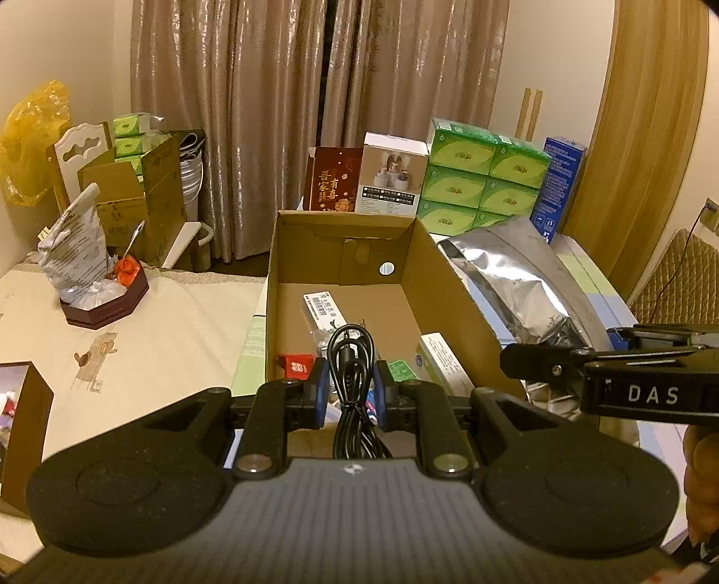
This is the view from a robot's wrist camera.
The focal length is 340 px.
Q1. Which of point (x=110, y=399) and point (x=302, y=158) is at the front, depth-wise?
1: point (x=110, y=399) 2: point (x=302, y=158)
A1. 1

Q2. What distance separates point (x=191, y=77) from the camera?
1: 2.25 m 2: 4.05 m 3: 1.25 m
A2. 3

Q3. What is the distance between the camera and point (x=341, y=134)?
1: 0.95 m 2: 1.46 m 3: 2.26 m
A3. 2

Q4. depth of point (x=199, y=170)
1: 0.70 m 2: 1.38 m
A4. 2

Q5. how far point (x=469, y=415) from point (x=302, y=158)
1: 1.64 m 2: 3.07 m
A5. 1

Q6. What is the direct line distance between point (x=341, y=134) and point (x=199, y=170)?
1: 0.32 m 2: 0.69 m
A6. 2

